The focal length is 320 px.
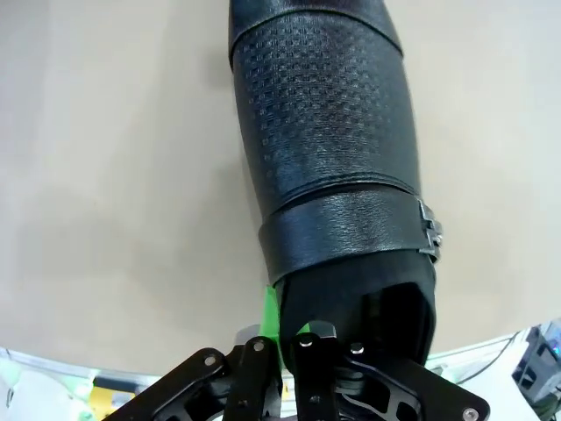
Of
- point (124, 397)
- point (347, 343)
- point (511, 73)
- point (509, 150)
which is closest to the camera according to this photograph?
point (347, 343)

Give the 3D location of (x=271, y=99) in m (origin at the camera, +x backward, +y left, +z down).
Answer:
(-0.115, 0.005, -0.044)

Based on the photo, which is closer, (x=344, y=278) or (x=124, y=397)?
(x=344, y=278)

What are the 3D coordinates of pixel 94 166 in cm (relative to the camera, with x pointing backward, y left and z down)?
(-16.5, 11.2, -2.9)

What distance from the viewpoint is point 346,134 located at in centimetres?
11.1

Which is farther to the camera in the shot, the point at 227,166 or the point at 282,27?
the point at 227,166

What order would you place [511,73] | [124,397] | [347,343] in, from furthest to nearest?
[124,397] → [511,73] → [347,343]

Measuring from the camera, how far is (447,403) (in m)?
0.071

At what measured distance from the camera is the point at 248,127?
125 mm

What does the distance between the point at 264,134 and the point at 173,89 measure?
0.245 ft

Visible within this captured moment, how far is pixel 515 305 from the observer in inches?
10.18

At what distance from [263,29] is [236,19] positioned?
0.056ft

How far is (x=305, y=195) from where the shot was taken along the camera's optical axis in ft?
0.361

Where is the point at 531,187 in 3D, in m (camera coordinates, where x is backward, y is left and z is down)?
(-0.209, -0.208, -0.024)

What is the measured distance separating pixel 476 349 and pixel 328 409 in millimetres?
560

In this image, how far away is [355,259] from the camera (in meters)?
0.103

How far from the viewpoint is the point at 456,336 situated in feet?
0.845

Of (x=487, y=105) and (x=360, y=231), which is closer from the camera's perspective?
(x=360, y=231)

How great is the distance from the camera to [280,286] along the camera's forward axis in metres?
0.116

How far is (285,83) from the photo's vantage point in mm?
113

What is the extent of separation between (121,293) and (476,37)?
0.299m

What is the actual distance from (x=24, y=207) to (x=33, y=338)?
12.8 centimetres

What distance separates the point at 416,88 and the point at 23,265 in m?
0.300
